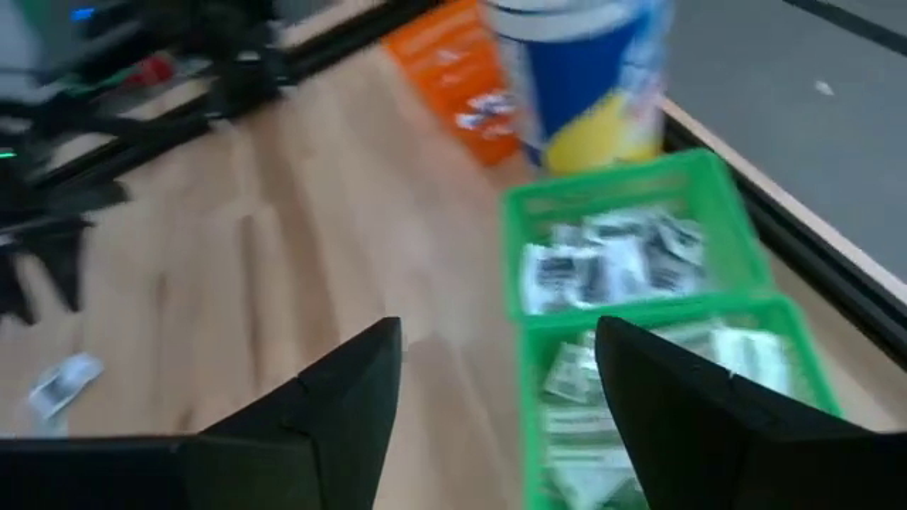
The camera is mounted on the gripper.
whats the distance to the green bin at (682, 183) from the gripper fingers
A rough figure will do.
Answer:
0.28 m
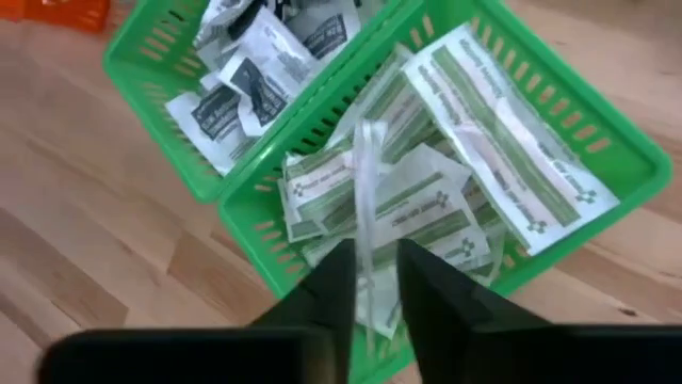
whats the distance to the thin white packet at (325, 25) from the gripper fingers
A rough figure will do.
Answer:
0.12 m
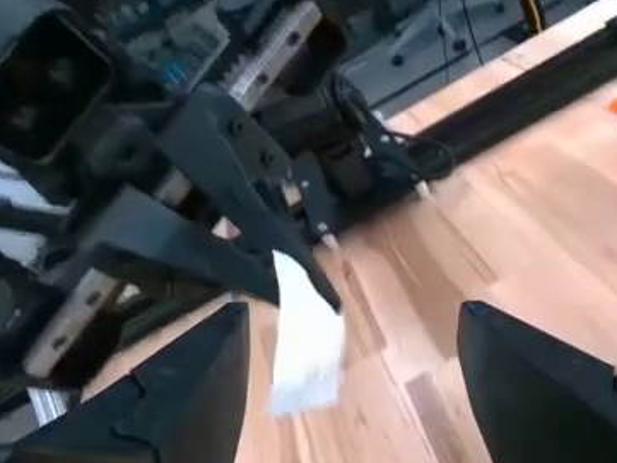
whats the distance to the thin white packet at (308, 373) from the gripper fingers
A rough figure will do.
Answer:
0.05 m
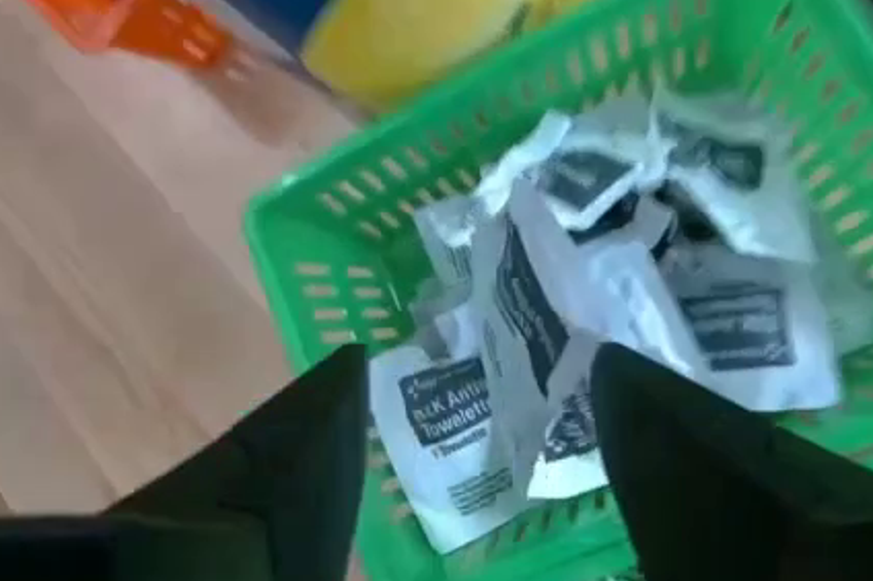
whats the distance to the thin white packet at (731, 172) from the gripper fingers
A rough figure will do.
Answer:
0.10 m
